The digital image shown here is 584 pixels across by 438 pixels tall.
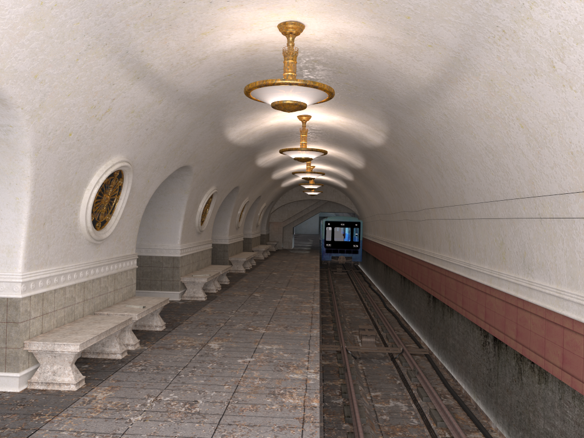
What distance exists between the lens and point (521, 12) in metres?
3.68

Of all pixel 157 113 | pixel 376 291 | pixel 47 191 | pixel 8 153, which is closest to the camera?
pixel 8 153

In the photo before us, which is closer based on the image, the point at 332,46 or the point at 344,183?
the point at 332,46

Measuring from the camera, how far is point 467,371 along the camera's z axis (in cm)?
868

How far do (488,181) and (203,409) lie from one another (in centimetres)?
452

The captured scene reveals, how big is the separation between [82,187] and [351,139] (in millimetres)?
7300

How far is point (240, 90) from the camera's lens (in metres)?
7.82

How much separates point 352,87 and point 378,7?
2950 millimetres

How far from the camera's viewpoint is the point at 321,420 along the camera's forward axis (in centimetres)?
729

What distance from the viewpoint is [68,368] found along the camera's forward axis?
212 inches

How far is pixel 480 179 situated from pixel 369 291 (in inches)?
566

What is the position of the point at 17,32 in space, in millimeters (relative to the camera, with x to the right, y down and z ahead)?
(-2033, -1383, 3745)

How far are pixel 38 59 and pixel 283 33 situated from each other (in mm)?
2573

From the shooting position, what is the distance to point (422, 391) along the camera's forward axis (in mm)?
8426

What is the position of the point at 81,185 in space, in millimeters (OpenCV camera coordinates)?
(-2561, -406, 6147)

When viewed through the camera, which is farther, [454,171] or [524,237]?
[454,171]

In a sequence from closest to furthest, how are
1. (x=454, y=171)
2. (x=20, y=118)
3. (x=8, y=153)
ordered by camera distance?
1. (x=20, y=118)
2. (x=8, y=153)
3. (x=454, y=171)

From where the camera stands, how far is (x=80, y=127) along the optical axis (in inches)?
215

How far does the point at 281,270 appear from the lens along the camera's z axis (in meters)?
18.6

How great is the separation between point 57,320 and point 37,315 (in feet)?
1.51

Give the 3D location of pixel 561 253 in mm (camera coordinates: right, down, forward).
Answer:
(2732, 350, 5127)

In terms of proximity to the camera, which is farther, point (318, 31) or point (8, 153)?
point (318, 31)

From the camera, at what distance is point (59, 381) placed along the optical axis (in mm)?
5345
